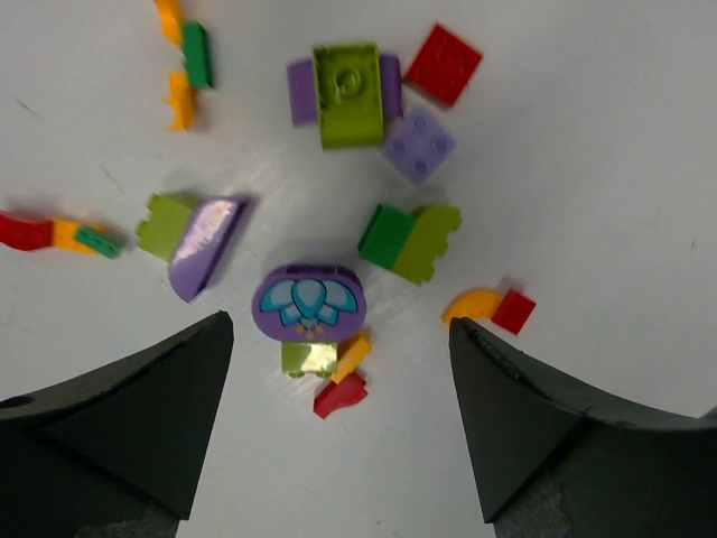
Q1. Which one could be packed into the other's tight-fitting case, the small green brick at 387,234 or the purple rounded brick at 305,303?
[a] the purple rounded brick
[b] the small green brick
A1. b

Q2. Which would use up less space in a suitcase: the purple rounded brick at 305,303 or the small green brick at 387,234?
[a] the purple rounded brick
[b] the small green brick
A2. b

